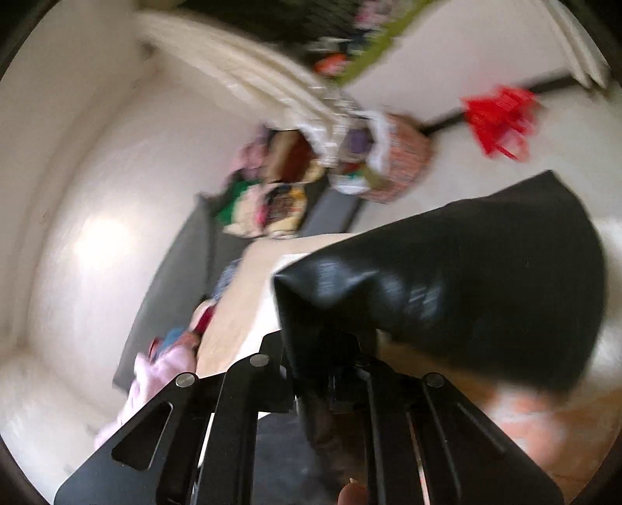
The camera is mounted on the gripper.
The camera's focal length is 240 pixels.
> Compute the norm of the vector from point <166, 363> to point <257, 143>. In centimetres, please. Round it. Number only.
154
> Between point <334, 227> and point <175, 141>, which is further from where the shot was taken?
point <175, 141>
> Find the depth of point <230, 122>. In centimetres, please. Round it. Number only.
213
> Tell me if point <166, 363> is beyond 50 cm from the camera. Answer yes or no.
yes
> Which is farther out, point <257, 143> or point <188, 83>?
point <188, 83>
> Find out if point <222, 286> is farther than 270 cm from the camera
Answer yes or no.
no
